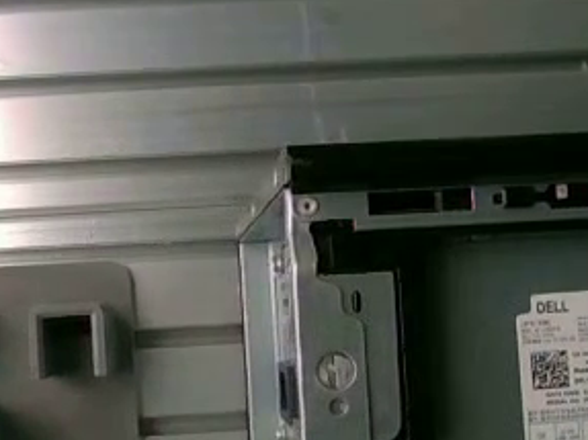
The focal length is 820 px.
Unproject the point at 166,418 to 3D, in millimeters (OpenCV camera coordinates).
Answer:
(-58, 91, 361)

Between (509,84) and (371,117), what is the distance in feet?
0.218

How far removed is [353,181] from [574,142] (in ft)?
0.187

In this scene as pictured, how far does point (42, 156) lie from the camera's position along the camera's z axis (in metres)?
0.365

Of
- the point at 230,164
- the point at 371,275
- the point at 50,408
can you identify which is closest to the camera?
the point at 371,275

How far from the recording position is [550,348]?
22.4cm

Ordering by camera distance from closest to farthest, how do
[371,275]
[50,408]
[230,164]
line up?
[371,275] → [50,408] → [230,164]

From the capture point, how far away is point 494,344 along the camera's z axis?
0.222 meters

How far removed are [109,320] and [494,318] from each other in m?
0.176

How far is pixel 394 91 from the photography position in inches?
15.42

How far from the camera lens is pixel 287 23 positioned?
1.275ft

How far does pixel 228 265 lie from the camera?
0.372m

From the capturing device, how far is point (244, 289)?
0.363 m

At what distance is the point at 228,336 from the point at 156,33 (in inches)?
5.66

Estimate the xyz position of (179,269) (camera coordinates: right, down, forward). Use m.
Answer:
(-0.053, 0.023, 0.368)

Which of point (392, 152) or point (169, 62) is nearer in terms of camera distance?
point (392, 152)

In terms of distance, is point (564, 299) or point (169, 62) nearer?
point (564, 299)

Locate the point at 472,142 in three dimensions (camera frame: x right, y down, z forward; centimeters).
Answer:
(4.4, -1.9, 21.3)

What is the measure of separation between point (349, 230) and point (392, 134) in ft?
0.612

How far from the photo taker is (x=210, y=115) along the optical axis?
378 millimetres

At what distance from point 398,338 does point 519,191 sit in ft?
0.162

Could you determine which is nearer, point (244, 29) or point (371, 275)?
point (371, 275)

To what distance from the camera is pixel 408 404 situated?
208 mm
